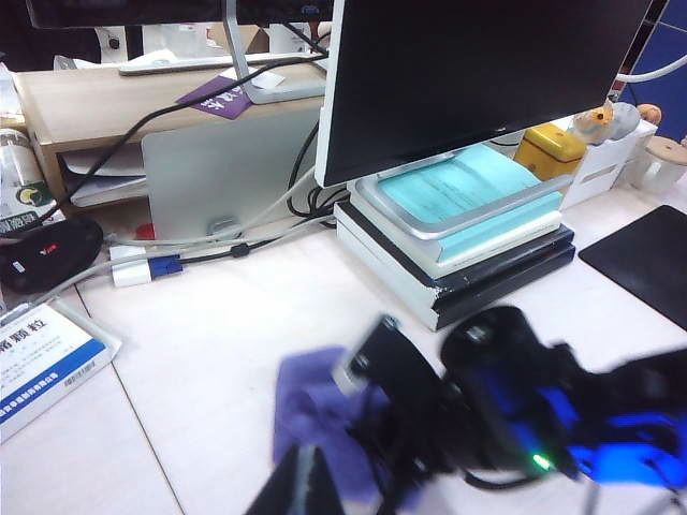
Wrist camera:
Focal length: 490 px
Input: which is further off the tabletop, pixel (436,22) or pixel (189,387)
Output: Pixel (436,22).
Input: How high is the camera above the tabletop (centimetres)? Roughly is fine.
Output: Around 43 centimetres.
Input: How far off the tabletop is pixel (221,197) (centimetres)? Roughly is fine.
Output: Around 6 centimetres.
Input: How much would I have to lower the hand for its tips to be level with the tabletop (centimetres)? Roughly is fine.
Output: Around 34 centimetres.
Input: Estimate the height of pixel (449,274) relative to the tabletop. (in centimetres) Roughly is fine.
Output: Around 5 centimetres.
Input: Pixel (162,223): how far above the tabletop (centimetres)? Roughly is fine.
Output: Around 4 centimetres.
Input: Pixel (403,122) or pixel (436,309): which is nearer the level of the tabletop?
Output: Pixel (436,309).
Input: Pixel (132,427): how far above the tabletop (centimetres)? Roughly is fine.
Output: Around 0 centimetres.
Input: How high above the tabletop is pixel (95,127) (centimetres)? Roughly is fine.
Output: Around 13 centimetres.
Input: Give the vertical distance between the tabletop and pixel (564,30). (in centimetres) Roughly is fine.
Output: Around 30 centimetres.
